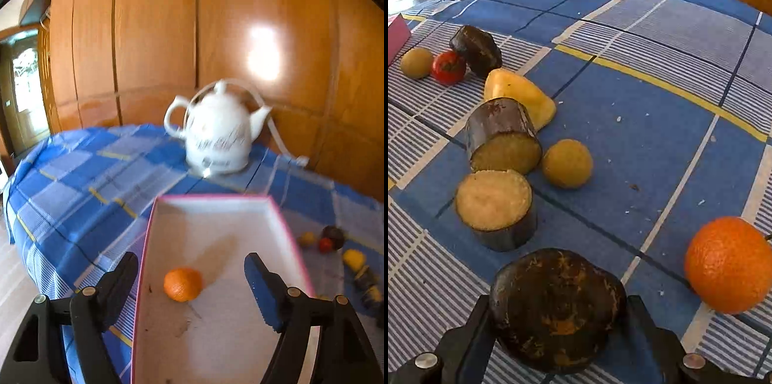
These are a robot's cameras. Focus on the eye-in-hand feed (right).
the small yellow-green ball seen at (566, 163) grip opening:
2.4 centimeters
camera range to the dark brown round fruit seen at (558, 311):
10.3 centimeters
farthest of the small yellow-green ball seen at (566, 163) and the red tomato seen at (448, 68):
the red tomato
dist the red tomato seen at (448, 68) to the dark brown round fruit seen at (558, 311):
17.8 centimeters
